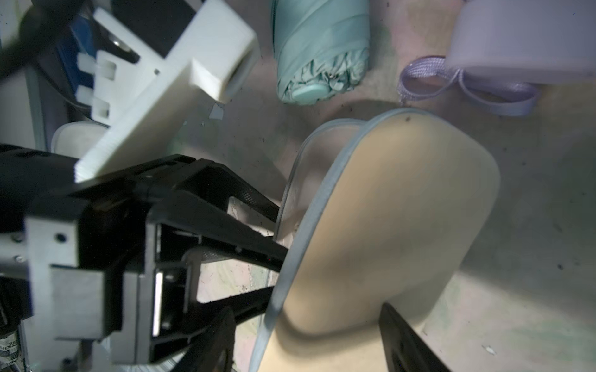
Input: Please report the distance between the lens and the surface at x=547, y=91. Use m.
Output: About 0.097 m from the camera.
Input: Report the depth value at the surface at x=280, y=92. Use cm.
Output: Roughly 12.8 cm from the viewpoint.
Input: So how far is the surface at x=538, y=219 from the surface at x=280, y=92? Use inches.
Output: Roughly 5.8 in.
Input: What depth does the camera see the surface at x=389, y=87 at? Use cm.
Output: Approximately 12.6 cm.
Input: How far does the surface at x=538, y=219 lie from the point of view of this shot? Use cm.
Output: The surface at x=538, y=219 sits about 10.2 cm away.
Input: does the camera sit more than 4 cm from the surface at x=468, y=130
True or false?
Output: true
